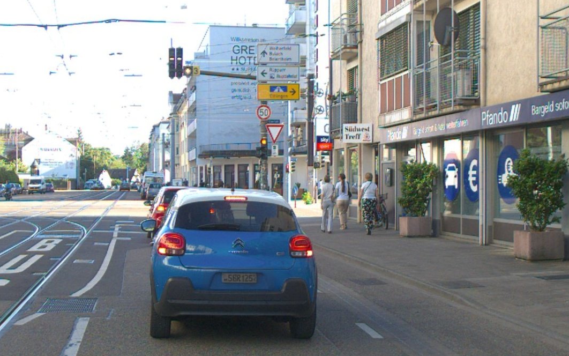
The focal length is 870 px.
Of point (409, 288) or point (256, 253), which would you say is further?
point (409, 288)

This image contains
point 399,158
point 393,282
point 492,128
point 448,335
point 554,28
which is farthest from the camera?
point 399,158

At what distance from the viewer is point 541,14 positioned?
16921 mm

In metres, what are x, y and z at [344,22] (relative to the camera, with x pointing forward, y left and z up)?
(32.63, -2.24, 5.57)

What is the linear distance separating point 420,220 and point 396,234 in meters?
1.57

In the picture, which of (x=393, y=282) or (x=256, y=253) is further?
(x=393, y=282)

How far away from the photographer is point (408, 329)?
381 inches

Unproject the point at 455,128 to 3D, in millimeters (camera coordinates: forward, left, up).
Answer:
(20168, -3963, 1077)

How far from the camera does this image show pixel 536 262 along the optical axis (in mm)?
15460

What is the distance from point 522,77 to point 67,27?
1202 cm

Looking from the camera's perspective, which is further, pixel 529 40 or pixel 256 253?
pixel 529 40

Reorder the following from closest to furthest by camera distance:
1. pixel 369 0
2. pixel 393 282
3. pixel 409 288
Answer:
pixel 409 288
pixel 393 282
pixel 369 0

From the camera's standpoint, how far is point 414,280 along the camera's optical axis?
13809 millimetres

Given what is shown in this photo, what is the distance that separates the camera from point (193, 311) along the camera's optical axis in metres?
8.14

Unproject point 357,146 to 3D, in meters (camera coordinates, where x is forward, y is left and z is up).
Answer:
(30.87, -2.59, 1.09)

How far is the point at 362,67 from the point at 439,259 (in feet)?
47.4

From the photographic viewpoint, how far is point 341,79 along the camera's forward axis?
109ft

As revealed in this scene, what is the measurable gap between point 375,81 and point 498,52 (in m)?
9.71

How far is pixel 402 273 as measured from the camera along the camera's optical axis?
14686mm

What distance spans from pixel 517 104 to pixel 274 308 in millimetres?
10164

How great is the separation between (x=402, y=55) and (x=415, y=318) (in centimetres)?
1434

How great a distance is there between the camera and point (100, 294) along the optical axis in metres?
12.1

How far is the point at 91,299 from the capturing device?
38.1 feet
